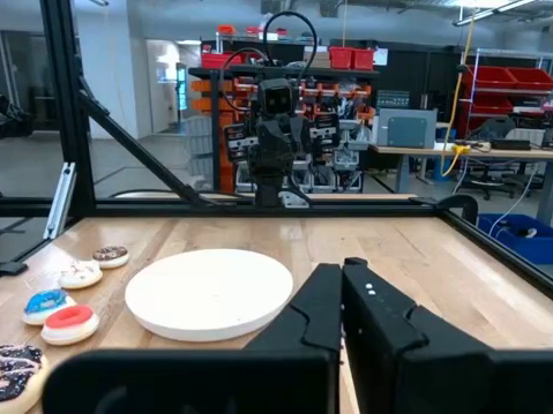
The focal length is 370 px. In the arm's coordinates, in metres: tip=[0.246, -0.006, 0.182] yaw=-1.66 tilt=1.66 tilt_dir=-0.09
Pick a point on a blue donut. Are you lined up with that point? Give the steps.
Blue donut: at (49, 299)
Spot straight below the gripper: below the image
Error right in the image ≈ -0.289 m
Error up in the image ≈ 0.266 m
Image right, in the arm's axes = (cos(yaw), sin(yaw)) = (cos(-1.66), sin(-1.66)) = (-0.089, -0.996)
Image up, in the arm's axes = (-sin(yaw), cos(yaw)) = (0.996, -0.089)
Move = error right × image right + error up × image up = -0.289 × (-0.089, -0.996) + 0.266 × (0.996, -0.089) = (0.291, 0.264) m
Goal = tip + move = (0.246, -0.006) + (0.291, 0.264) = (0.537, 0.258) m
Length of the move = √(0.291² + 0.264²) = 0.393 m
Lined up (within 0.02 m)? 0.393 ≥ 0.02, so no
